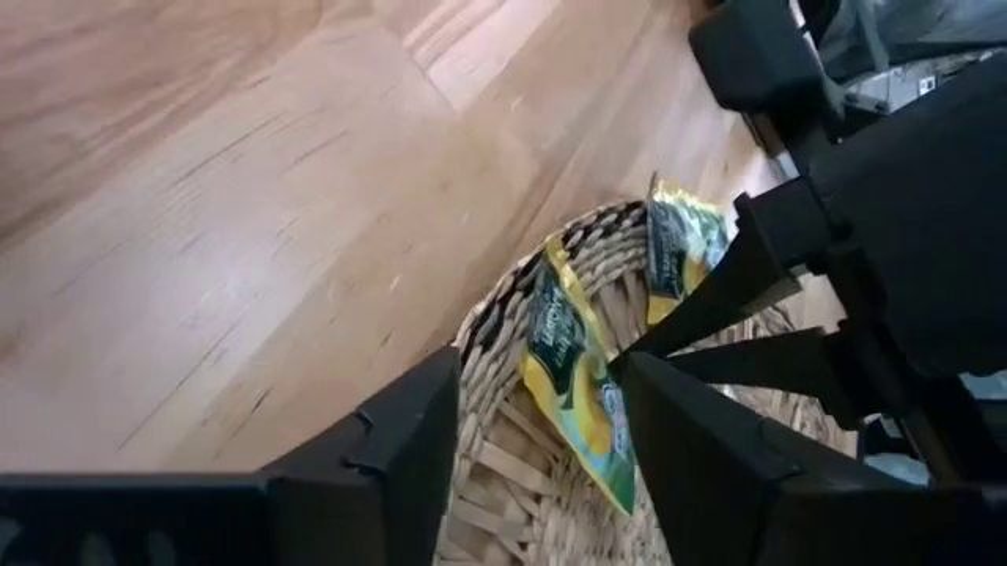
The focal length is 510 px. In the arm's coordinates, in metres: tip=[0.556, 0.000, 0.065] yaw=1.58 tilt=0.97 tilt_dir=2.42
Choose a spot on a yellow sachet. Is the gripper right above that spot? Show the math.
Yellow sachet: pixel (575, 378)
Where the gripper would land: (428, 393)
Offset right in the image ≈ 0.050 m
Offset up in the image ≈ 0.008 m
Image right, in the arm's axes = (cos(yaw), sin(yaw)) = (cos(1.58), sin(1.58)) = (-0.009, 1.000)
Image up, in the arm's axes = (-sin(yaw), cos(yaw)) = (-1.000, -0.009)
Move = offset right × image right + offset up × image up = 0.050 × (-0.009, 1.000) + 0.008 × (-1.000, -0.009) = (-0.008, 0.050) m
Goal = tip + move = (0.556, 0.000) + (-0.008, 0.050) = (0.548, 0.050) m
Length of the move = √((-0.008)² + 0.050²) = 0.051 m
Lined up (within 0.02 m)? 0.051 ≥ 0.02, so no
